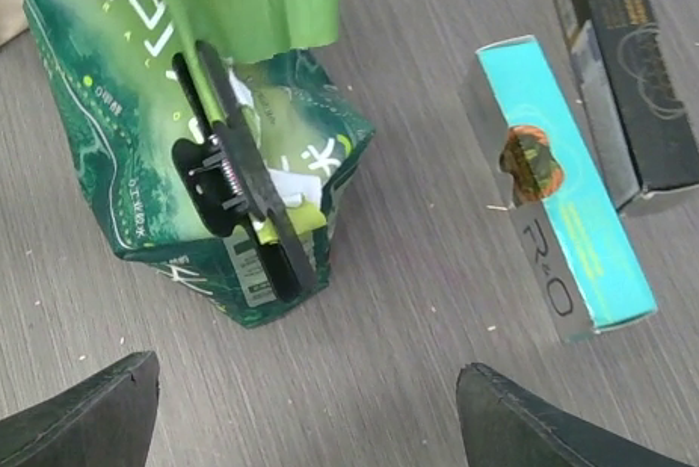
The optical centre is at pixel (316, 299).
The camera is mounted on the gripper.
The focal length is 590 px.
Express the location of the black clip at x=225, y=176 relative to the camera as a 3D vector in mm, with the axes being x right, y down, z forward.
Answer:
-32, -44, 208
